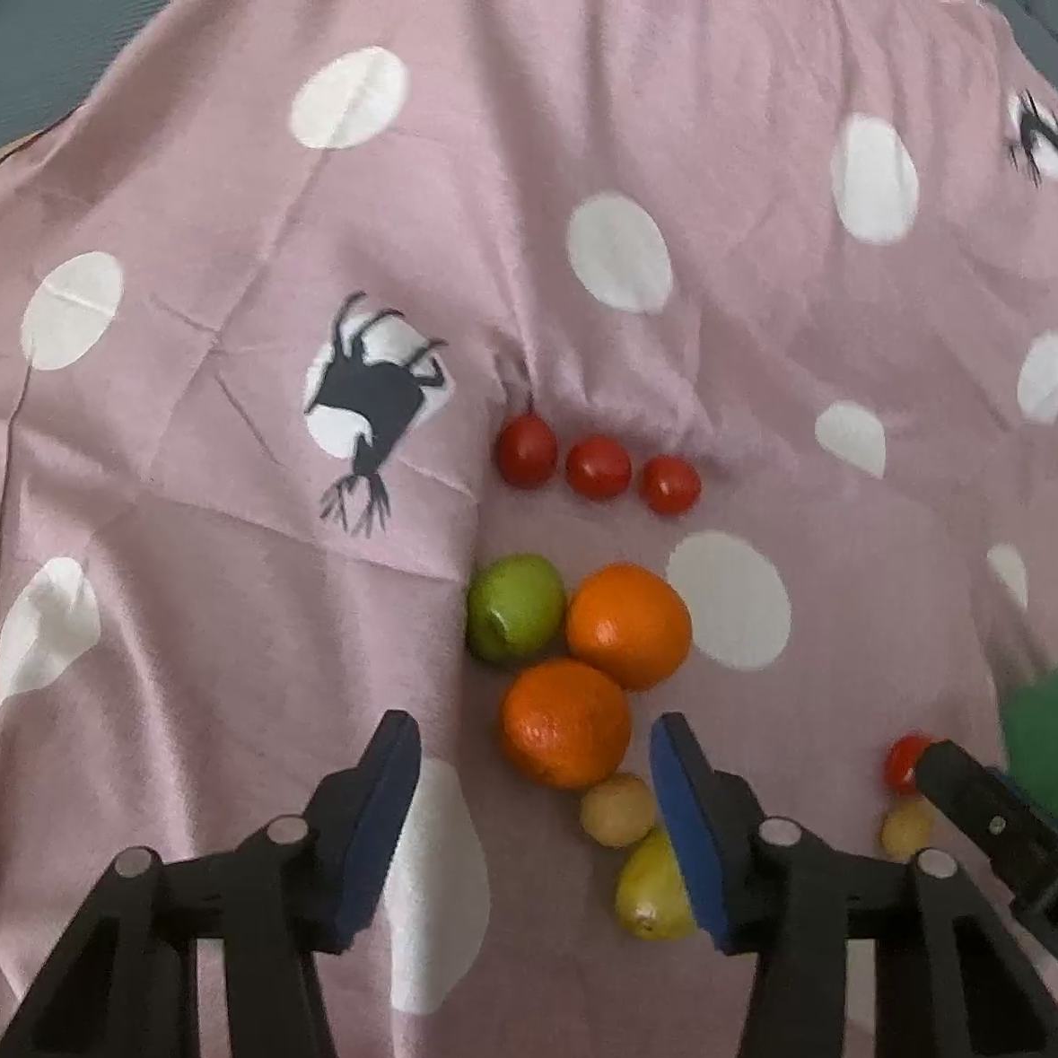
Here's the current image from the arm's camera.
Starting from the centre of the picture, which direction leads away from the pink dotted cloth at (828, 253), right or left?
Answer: Left.
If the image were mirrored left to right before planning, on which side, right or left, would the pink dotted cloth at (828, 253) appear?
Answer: Left.
